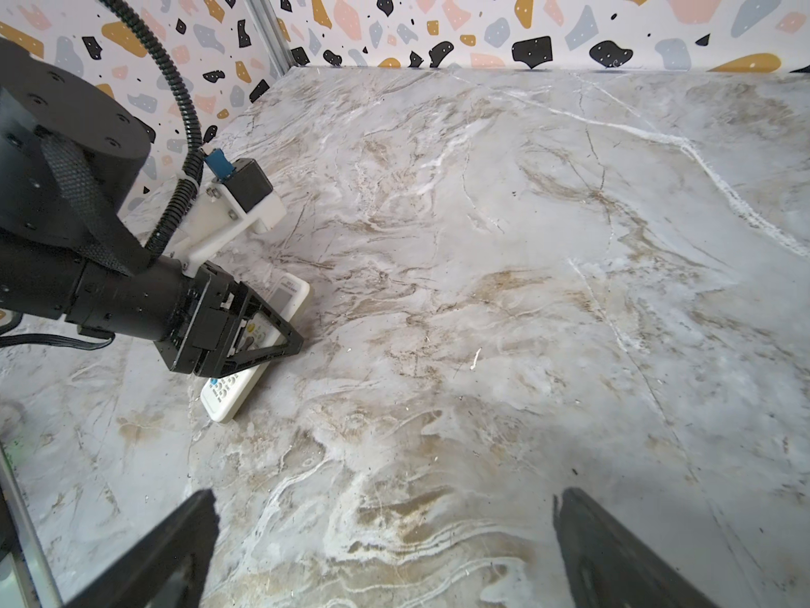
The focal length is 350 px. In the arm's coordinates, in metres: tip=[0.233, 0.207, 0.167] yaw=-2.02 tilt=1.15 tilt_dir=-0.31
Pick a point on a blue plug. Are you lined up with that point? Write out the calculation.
Blue plug: pixel (220, 162)
Where the gripper would land if lowered straight down: (456, 557)
Error right in the picture ≈ -0.122 m
Error up in the picture ≈ 0.214 m
Picture right, in the arm's axes = (cos(yaw), sin(yaw)) = (cos(-2.02), sin(-2.02)) = (-0.434, -0.901)
Picture up, in the arm's axes = (-sin(yaw), cos(yaw)) = (0.901, -0.434)
Move = error right × picture right + error up × picture up = -0.122 × (-0.434, -0.901) + 0.214 × (0.901, -0.434) = (0.246, 0.017) m
Goal = tip + move = (0.233, 0.207) + (0.246, 0.017) = (0.479, 0.224) m
Length of the move = √(0.246² + 0.017²) = 0.247 m
Lined up (within 0.02 m)? 0.247 ≥ 0.02, so no
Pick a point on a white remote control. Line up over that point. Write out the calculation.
White remote control: pixel (227, 391)
Where the gripper would land if lowered straight down: (456, 557)
Error right in the picture ≈ -0.175 m
Error up in the picture ≈ 0.112 m
Picture right, in the arm's axes = (cos(yaw), sin(yaw)) = (cos(-2.02), sin(-2.02)) = (-0.434, -0.901)
Picture up, in the arm's axes = (-sin(yaw), cos(yaw)) = (0.901, -0.434)
Move = error right × picture right + error up × picture up = -0.175 × (-0.434, -0.901) + 0.112 × (0.901, -0.434) = (0.177, 0.109) m
Goal = tip + move = (0.233, 0.207) + (0.177, 0.109) = (0.410, 0.316) m
Length of the move = √(0.177² + 0.109²) = 0.208 m
Already lined up (within 0.02 m)? 0.208 ≥ 0.02, so no
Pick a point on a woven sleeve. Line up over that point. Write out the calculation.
Woven sleeve: pixel (76, 188)
Where the gripper would land if lowered straight down: (456, 557)
Error right in the picture ≈ -0.136 m
Error up in the picture ≈ 0.125 m
Picture right, in the arm's axes = (cos(yaw), sin(yaw)) = (cos(-2.02), sin(-2.02)) = (-0.434, -0.901)
Picture up, in the arm's axes = (-sin(yaw), cos(yaw)) = (0.901, -0.434)
Move = error right × picture right + error up × picture up = -0.136 × (-0.434, -0.901) + 0.125 × (0.901, -0.434) = (0.172, 0.068) m
Goal = tip + move = (0.233, 0.207) + (0.172, 0.068) = (0.405, 0.275) m
Length of the move = √(0.172² + 0.068²) = 0.185 m
Already lined up (within 0.02 m)? 0.185 ≥ 0.02, so no
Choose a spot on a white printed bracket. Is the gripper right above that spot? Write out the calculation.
White printed bracket: pixel (243, 216)
Where the gripper would land if lowered straight down: (456, 557)
Error right in the picture ≈ -0.119 m
Error up in the picture ≈ 0.194 m
Picture right, in the arm's axes = (cos(yaw), sin(yaw)) = (cos(-2.02), sin(-2.02)) = (-0.434, -0.901)
Picture up, in the arm's axes = (-sin(yaw), cos(yaw)) = (0.901, -0.434)
Move = error right × picture right + error up × picture up = -0.119 × (-0.434, -0.901) + 0.194 × (0.901, -0.434) = (0.226, 0.023) m
Goal = tip + move = (0.233, 0.207) + (0.226, 0.023) = (0.459, 0.230) m
Length of the move = √(0.226² + 0.023²) = 0.227 m
Lined up (within 0.02 m)? 0.227 ≥ 0.02, so no
